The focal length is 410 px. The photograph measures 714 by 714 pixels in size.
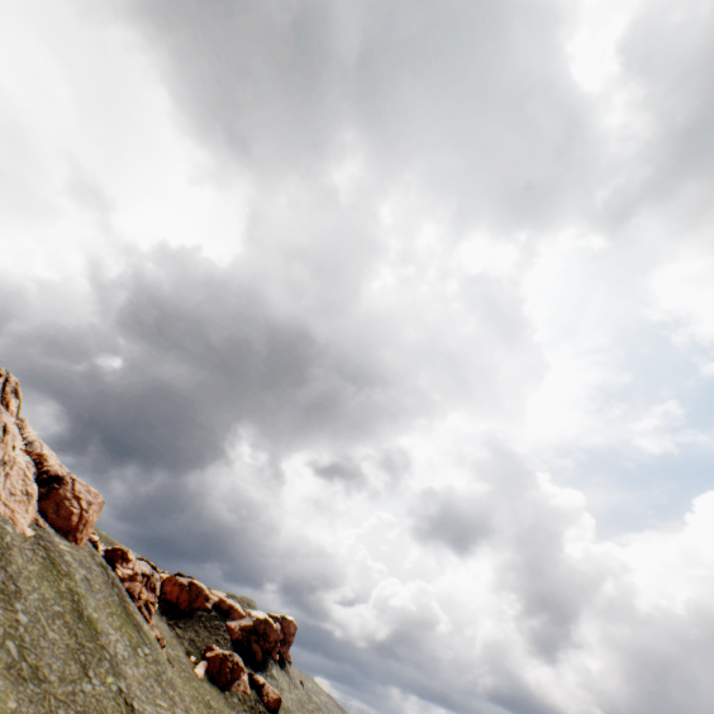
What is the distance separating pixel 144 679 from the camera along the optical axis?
3631cm

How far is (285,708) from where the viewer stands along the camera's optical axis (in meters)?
58.5

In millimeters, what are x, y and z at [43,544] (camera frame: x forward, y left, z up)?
(39122, 29961, -18108)

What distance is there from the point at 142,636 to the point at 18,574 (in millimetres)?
16124

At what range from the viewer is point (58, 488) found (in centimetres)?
4709

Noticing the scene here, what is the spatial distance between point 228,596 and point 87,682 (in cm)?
4535

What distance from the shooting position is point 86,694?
2854 centimetres

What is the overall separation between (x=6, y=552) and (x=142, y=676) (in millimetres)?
16095

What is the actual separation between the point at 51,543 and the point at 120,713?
18.6 m

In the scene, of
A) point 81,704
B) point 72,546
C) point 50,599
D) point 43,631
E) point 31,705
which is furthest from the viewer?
point 72,546

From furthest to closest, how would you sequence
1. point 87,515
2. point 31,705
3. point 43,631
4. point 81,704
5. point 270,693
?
point 270,693
point 87,515
point 43,631
point 81,704
point 31,705

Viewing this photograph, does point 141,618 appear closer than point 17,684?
No

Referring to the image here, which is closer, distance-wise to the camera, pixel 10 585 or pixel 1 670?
pixel 1 670

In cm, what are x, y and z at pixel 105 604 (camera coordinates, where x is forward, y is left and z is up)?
(4021, 2492, -2468)

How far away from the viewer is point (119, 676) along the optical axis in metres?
32.9

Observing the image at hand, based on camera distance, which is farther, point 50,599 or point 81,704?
point 50,599

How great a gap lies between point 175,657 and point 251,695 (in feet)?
43.7

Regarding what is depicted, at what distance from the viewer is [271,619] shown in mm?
69390

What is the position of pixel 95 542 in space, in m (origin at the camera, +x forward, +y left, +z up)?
(53.06, 34.02, -24.31)

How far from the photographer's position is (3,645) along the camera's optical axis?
84.6 feet

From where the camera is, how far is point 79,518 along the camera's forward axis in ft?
153

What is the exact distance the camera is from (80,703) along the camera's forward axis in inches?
1083

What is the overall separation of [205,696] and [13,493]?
32.0 metres
